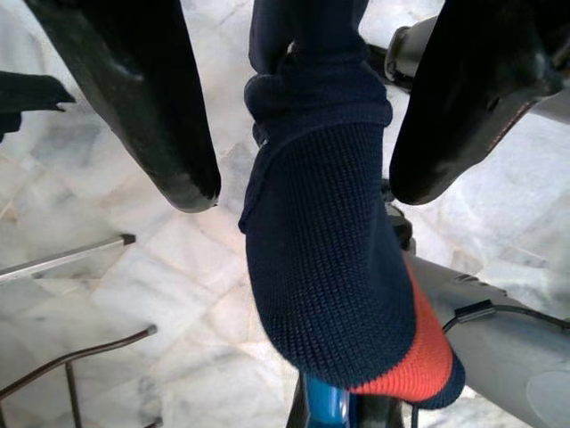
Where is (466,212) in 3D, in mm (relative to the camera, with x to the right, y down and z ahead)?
(447, -18, 884)

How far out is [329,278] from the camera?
69 millimetres

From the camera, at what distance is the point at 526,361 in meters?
0.252

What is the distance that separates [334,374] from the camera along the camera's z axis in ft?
0.229

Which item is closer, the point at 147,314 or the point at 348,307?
the point at 348,307

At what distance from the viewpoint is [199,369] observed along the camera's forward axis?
109.4cm

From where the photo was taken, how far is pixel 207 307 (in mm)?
1000

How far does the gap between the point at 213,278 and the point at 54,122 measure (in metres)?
0.539

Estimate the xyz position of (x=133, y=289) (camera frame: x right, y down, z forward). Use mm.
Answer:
(-415, 189, 971)

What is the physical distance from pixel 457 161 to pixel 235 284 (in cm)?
93.3

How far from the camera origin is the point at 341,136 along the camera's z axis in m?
0.075

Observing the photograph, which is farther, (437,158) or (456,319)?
(456,319)

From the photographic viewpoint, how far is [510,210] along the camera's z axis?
882 mm

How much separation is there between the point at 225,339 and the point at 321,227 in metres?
1.051

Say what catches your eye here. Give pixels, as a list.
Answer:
- red collar band (405, 357)

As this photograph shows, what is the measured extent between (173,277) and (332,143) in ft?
3.131

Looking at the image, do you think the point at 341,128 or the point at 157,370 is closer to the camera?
the point at 341,128

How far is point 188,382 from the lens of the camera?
3.653ft
